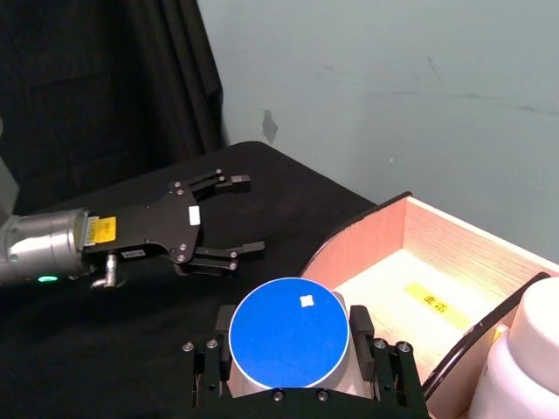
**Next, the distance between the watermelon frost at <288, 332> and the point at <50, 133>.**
82.8 centimetres

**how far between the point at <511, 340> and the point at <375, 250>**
15.5 centimetres

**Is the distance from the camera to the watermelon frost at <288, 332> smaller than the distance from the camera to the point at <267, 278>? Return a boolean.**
true

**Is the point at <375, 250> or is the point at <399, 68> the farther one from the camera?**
the point at <399, 68>

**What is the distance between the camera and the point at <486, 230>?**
37.7 centimetres

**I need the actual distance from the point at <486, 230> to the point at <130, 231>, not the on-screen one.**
36.7 centimetres

